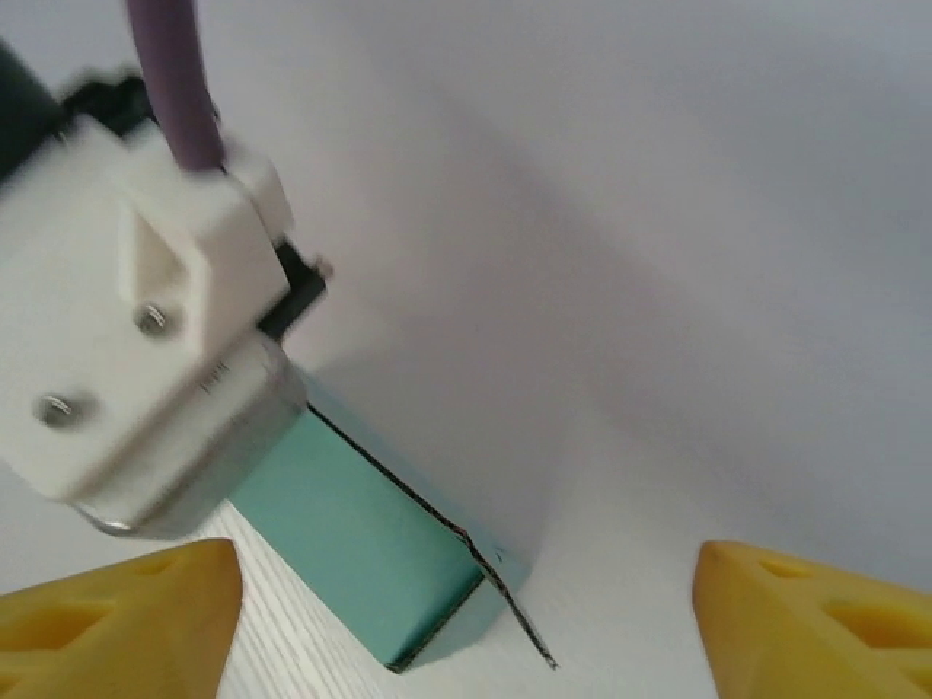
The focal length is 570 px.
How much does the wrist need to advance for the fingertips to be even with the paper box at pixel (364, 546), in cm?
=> 4.8 centimetres in the pointing direction.
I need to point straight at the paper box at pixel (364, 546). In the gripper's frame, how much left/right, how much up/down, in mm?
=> Go 30 millimetres to the left and 45 millimetres down.
